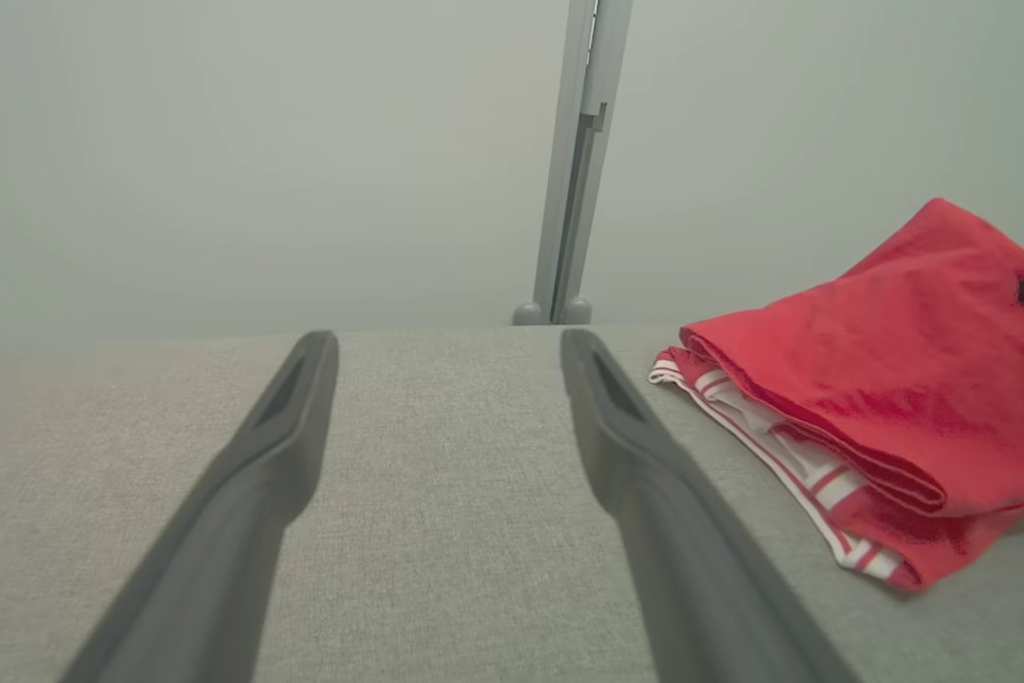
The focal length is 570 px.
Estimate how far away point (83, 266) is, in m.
0.62
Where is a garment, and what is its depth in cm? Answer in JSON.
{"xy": [978, 394], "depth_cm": 26.6}
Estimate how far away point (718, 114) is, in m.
0.68
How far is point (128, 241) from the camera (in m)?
0.62
